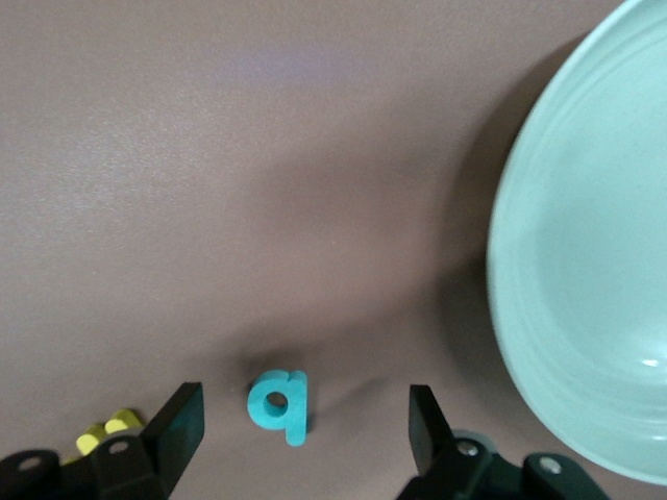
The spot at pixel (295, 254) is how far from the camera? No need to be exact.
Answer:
Approx. 160 millimeters
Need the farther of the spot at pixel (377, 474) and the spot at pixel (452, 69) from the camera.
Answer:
The spot at pixel (377, 474)
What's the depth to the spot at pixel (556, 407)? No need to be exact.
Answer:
Approx. 157 millimeters
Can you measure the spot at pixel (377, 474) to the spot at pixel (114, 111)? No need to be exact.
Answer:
Approx. 187 millimeters
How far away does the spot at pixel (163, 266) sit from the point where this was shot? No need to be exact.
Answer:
Approx. 159 millimeters
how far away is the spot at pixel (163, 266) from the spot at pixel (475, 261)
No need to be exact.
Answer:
Approx. 125 millimeters
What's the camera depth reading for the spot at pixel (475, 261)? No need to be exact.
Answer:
Approx. 163 millimeters
